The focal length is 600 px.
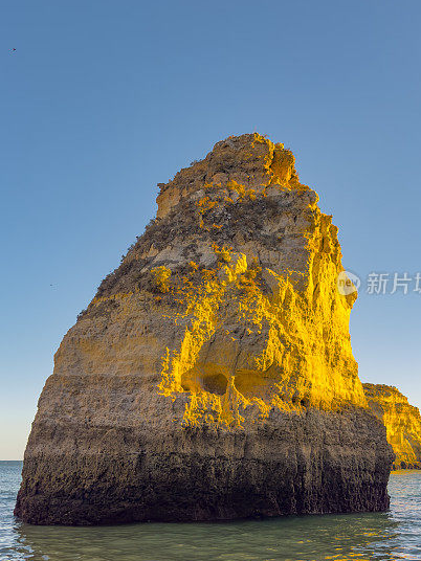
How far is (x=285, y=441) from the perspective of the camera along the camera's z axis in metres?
17.5

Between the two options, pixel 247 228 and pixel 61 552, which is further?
pixel 247 228

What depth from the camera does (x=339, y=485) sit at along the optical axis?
1900 centimetres

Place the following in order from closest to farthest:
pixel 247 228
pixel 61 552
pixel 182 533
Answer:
pixel 61 552, pixel 182 533, pixel 247 228

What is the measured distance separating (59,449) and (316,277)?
1040cm

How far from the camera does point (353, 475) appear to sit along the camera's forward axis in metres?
19.6

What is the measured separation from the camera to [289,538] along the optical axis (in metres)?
13.6

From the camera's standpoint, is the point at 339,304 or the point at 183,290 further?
the point at 339,304

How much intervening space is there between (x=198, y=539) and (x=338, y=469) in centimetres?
710

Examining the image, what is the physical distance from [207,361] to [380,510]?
8.53 m

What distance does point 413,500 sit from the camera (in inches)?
1114

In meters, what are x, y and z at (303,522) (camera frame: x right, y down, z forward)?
(2.54, 6.65, 16.47)

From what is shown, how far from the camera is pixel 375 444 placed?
20514mm

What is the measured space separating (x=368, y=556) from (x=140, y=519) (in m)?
6.51

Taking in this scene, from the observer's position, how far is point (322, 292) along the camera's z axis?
2146cm

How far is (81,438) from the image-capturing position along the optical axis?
16.2 m

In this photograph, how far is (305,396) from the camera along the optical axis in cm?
1894

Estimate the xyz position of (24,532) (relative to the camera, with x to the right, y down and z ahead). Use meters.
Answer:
(-4.66, 6.32, 15.01)

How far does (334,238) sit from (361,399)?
609cm

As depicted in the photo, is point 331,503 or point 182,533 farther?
point 331,503

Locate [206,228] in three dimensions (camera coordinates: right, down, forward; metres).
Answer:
(-0.13, -1.75, 20.33)

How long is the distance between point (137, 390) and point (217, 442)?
2590 mm

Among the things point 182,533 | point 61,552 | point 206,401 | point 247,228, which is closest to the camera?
point 61,552
